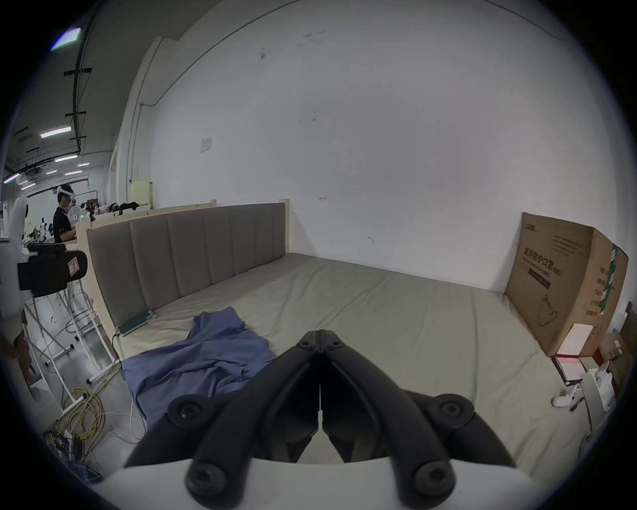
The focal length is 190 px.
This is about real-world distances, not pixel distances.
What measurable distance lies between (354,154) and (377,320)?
90.7cm

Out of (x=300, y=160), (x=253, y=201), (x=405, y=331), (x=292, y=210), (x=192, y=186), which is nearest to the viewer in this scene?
(x=405, y=331)

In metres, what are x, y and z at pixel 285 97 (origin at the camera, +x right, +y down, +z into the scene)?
(-0.246, -1.175, 1.072)

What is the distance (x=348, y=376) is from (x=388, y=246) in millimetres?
1062

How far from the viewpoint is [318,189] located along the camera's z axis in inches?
45.52

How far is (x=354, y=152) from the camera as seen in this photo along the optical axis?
99.1cm

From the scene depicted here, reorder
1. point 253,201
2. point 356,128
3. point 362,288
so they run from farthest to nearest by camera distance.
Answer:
point 253,201 → point 356,128 → point 362,288

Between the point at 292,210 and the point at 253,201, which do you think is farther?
the point at 253,201

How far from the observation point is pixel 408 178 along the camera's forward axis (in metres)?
0.899

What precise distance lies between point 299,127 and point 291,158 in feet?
0.761

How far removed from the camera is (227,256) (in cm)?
85.6

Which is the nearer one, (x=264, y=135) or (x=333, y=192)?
(x=333, y=192)

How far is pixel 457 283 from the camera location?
0.900 m

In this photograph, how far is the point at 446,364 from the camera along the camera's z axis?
38.2cm

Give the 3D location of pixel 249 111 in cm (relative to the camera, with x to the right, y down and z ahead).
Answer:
(-58.9, -122.7, 123.2)

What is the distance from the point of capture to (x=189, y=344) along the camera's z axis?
405 millimetres

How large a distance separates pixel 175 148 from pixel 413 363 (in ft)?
10.553

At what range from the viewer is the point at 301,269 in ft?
3.391

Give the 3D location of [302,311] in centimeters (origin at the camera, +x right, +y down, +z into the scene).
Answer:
(-5.8, 19.8, 64.7)

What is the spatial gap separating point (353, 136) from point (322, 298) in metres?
0.921

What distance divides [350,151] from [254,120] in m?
0.895

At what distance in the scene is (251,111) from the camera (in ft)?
4.010

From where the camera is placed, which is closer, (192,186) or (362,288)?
(362,288)
